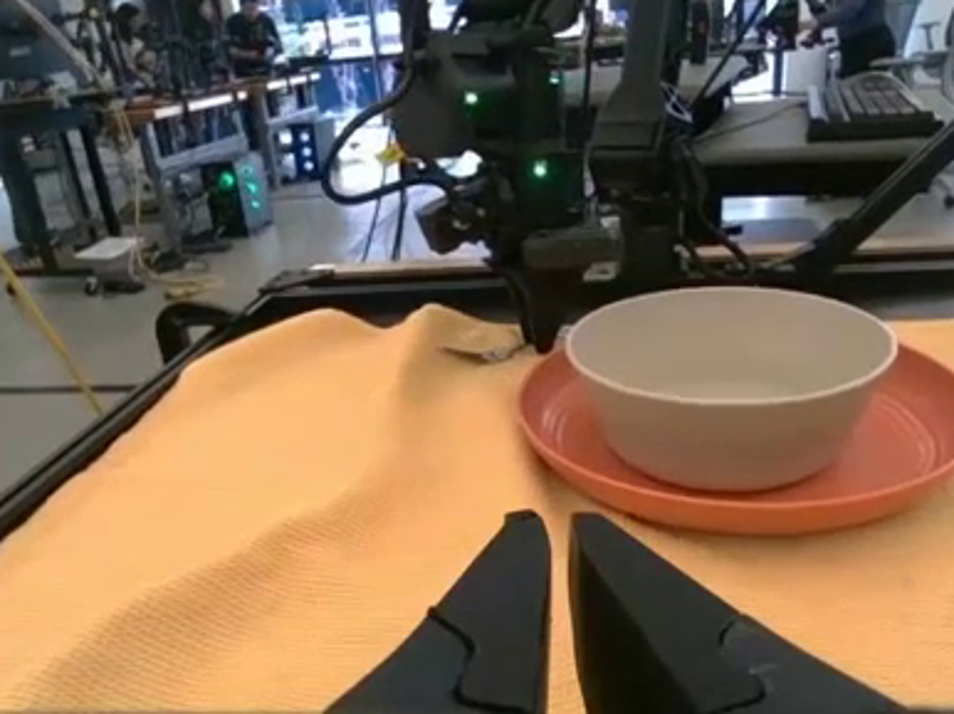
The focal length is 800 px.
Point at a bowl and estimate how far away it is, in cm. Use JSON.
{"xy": [732, 371], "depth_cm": 50.3}
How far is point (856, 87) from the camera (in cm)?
123.1
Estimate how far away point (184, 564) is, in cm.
38.3
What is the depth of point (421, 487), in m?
0.446
